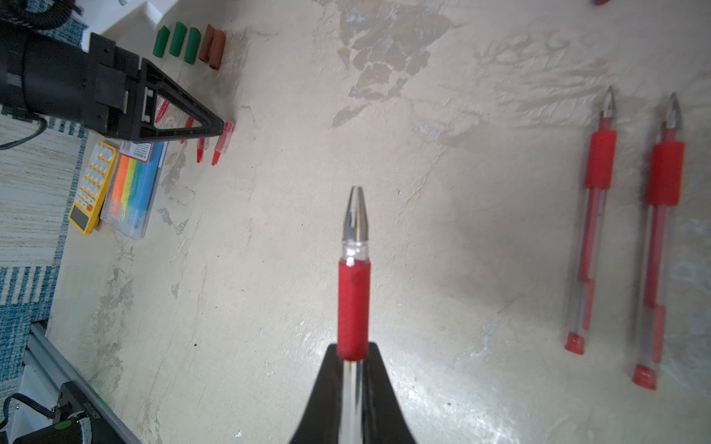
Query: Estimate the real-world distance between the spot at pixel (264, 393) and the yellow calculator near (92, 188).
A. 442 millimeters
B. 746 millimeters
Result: A
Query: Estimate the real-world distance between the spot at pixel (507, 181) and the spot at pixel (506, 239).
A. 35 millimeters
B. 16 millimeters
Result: A
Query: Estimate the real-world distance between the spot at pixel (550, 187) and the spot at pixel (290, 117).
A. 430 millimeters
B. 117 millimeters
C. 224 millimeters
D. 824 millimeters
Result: C
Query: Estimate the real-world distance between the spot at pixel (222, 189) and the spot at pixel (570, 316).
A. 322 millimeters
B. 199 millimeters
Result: A
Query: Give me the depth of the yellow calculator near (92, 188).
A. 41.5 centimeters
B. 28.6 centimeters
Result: A
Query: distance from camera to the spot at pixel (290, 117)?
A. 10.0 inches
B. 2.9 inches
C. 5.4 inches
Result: A
